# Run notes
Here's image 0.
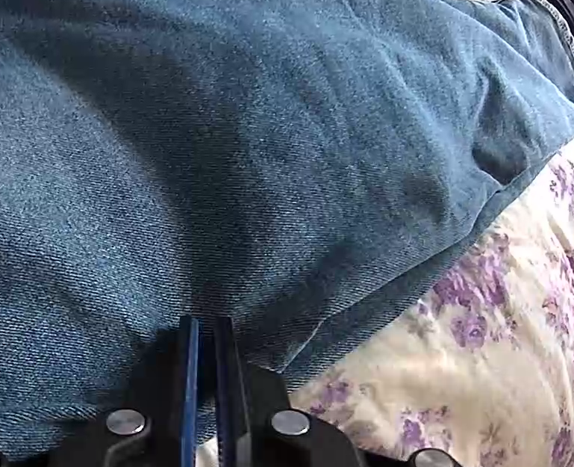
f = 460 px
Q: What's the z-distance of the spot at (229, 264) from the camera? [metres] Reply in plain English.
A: Looks like 0.120 m.
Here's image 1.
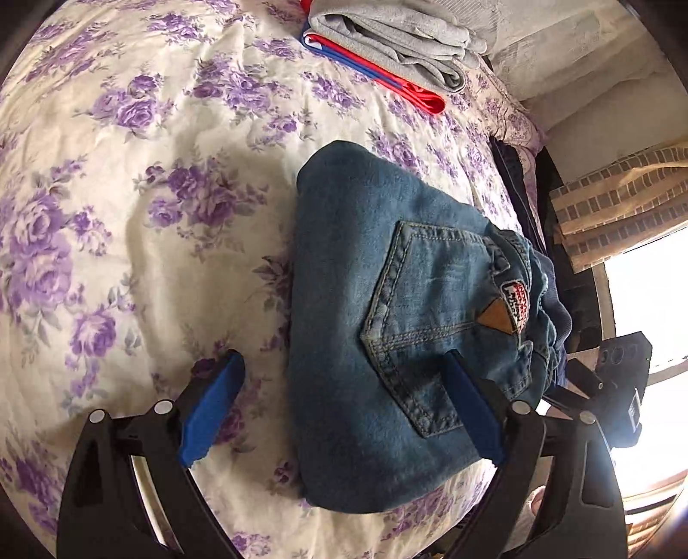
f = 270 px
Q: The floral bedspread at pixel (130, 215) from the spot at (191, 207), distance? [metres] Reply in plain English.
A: The distance is about 0.031 m.
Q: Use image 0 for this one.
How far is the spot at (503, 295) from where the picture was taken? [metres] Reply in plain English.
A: Somewhere near 0.170 m.
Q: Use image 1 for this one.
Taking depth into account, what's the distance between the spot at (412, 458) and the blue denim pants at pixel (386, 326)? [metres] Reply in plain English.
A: ~0.062 m
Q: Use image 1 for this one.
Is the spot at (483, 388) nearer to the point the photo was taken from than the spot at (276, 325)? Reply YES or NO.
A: YES.
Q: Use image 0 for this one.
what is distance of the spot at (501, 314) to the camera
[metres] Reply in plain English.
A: The camera is 0.165 m from the spot at (501, 314).
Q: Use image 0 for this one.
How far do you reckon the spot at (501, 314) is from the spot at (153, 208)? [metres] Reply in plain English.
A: roughly 0.135 m
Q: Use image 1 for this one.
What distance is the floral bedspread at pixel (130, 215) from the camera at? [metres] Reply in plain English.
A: Approximately 0.085 m.
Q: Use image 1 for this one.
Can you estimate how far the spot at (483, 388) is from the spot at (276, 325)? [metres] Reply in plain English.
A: ~0.093 m
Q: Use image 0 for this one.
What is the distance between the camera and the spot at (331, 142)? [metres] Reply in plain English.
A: It's roughly 0.139 m from the lens.
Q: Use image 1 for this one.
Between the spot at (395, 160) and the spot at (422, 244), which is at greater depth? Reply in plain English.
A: the spot at (395, 160)
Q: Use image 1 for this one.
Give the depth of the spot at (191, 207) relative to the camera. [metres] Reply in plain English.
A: Looks like 0.106 m.
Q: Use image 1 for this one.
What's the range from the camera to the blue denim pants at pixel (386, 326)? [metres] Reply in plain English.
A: 0.106 m or so.
